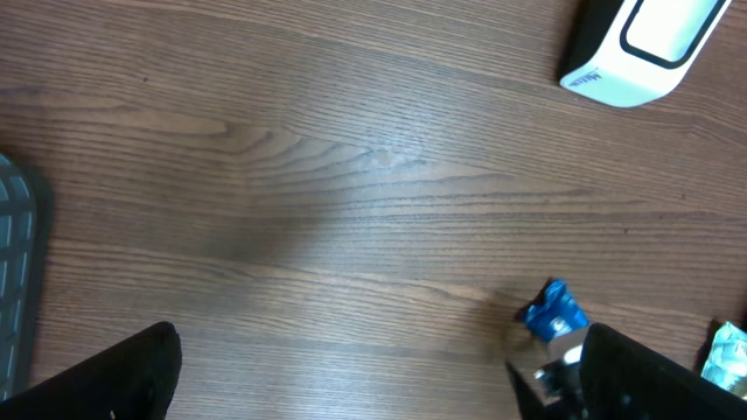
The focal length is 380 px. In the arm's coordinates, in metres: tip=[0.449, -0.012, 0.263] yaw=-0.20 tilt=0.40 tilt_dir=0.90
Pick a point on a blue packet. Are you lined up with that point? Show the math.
Blue packet: at (553, 316)
Going straight down, the gripper lands at: (320, 218)
Offset right in the image ~ 0.242 m
Offset up in the image ~ -0.105 m
Image right, in the arm's axes = (cos(yaw), sin(yaw)) = (cos(-0.20), sin(-0.20)) = (0.980, -0.199)
Image up, in the arm's axes = (-sin(yaw), cos(yaw)) = (0.199, 0.980)
Move = offset right * image right + offset up * image up = 0.242 * (0.980, -0.199) + (-0.105) * (0.199, 0.980) = (0.216, -0.151) m
Target = tip + move = (0.449, -0.012) + (0.216, -0.151) = (0.665, -0.163) m
Distance to move = sqrt(0.216**2 + (-0.151)**2) = 0.264 m
Lined up (within 0.02 m)? 0.264 >= 0.02, so no
